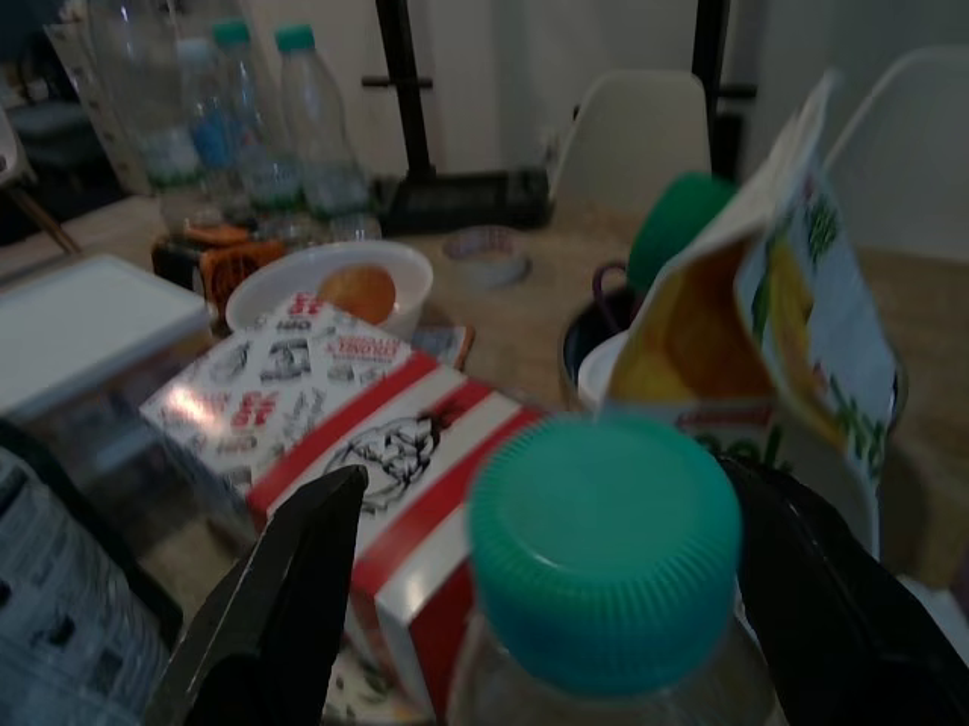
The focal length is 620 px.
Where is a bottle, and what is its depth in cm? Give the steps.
Position in the image: (335, 182)
Endpoints: (293, 141), (344, 128)
Apparent span = sqrt((344 - 293)**2 + (141 - 128)**2) = 53 px
True span ~ 4.5 cm
Depth = focal length * true span / apparent span = 620 * 4.5 / 53 = 52.6 cm
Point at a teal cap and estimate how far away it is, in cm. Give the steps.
Position in the image: (603, 522)
Endpoints: (471, 556), (738, 556)
Apparent span = 738 - 471 = 267 px
True span ~ 3.5 cm
Depth = focal length * true span / apparent span = 620 * 3.5 / 267 = 8.1 cm
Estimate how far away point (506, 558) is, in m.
0.079
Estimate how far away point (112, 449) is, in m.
0.344
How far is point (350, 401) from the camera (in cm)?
28.4
